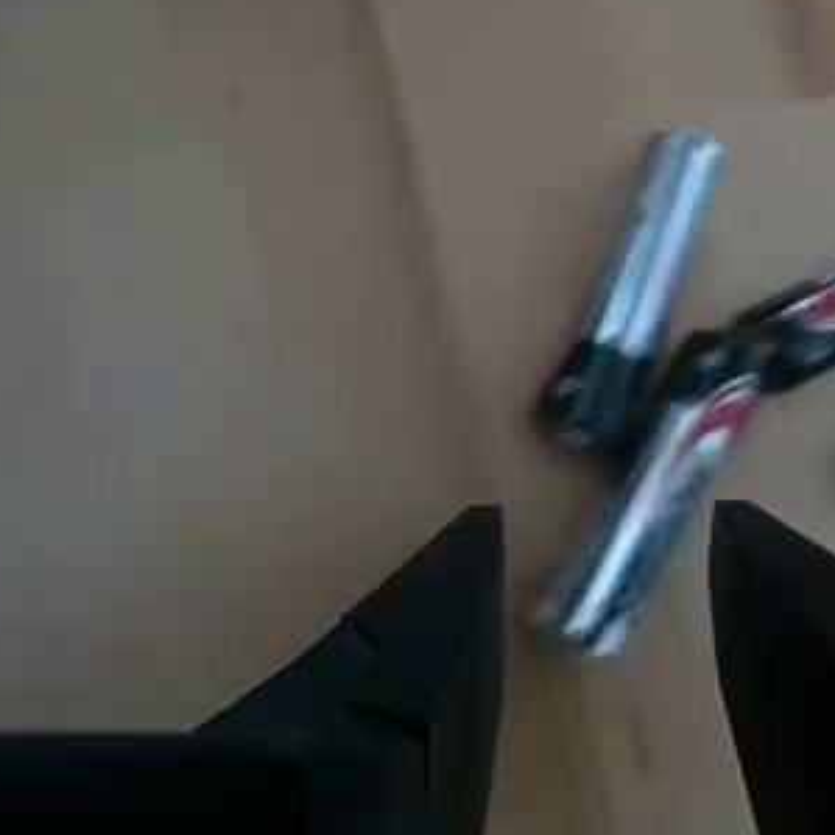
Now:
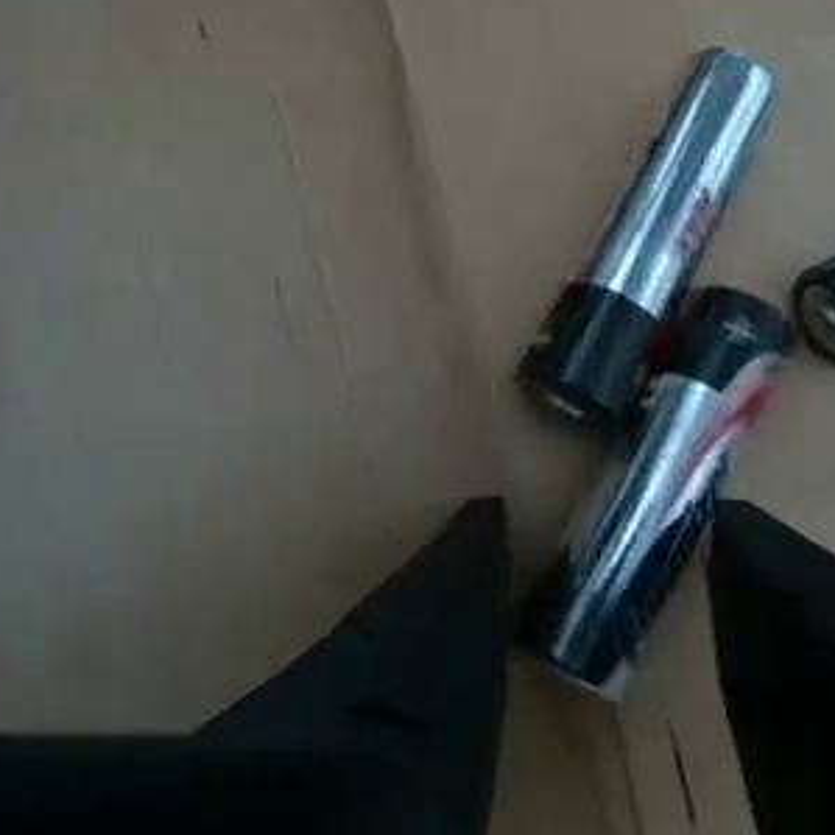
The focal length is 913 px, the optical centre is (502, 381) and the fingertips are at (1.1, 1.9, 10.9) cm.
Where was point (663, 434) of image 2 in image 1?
[645, 451]
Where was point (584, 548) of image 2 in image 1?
[584, 543]
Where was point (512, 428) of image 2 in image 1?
[516, 450]
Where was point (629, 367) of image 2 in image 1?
[623, 404]
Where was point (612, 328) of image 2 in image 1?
[610, 375]
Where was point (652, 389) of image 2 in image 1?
[644, 420]
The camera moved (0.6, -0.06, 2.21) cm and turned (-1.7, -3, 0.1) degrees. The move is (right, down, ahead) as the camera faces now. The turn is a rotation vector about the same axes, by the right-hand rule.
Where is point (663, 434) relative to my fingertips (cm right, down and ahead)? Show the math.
Same point in image 1: (645, 451)
Lens distortion: small, but there's too little parallax to triangulate reliably
Estimated depth ~ 10.5 cm
Right of the camera = (x - centre x) * depth / focal length = (663 - 502) * 10.5 / 913 = 1.9 cm
Down from the camera = (y - centre y) * depth / focal length = (434 - 381) * 10.5 / 913 = 0.6 cm
Offset = (right, down, depth) - fingertips = (1.9, 0.6, 10.5) - (1.1, 1.9, 10.9) = (0.8, -1.3, -0.4) cm
Would the fingertips close on that exact spot? maybe
